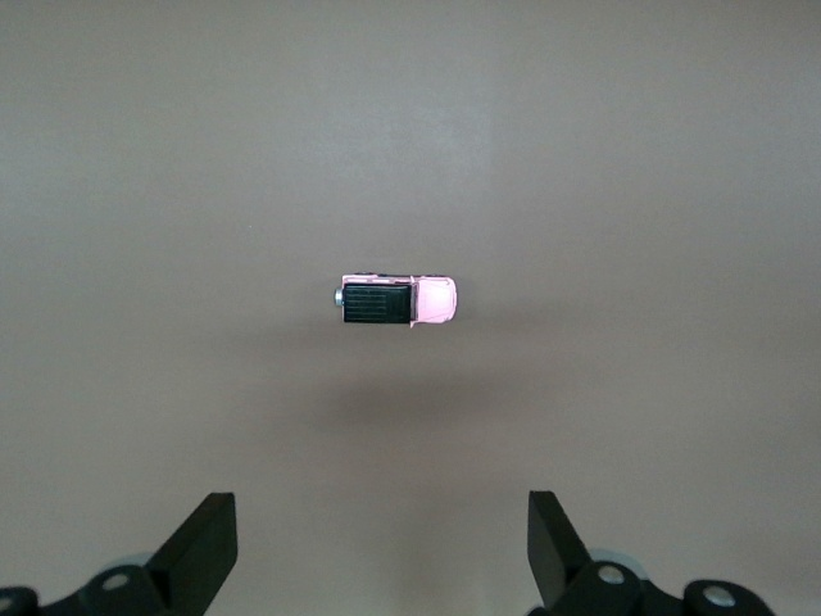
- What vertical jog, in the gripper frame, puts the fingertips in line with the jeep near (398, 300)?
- up: 1.7 in
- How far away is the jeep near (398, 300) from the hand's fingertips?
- about 14.3 in
